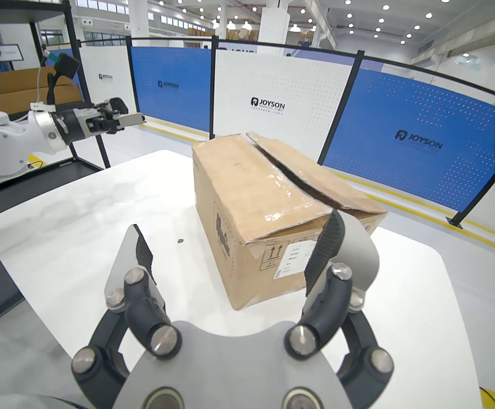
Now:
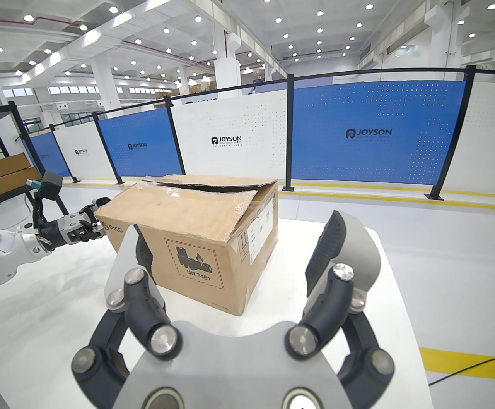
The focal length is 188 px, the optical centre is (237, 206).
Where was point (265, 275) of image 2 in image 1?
hidden
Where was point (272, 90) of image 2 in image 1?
[330, 60]
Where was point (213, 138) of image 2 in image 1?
[254, 99]
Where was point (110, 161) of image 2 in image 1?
[134, 95]
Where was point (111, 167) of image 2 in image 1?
[134, 102]
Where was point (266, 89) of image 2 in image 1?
[323, 58]
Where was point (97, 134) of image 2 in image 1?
[126, 62]
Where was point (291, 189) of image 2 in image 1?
hidden
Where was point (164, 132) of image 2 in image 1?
[199, 77]
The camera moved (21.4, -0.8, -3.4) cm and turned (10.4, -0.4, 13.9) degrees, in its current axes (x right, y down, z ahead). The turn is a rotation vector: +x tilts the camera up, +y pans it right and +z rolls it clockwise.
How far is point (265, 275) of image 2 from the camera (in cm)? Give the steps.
Same point in image 1: hidden, so can't triangulate
Depth by eye ≈ 38.1 cm
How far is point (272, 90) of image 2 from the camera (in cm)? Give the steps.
Same point in image 1: (330, 60)
Lens distortion: too large to triangulate
Depth by eye ≈ 192.3 cm
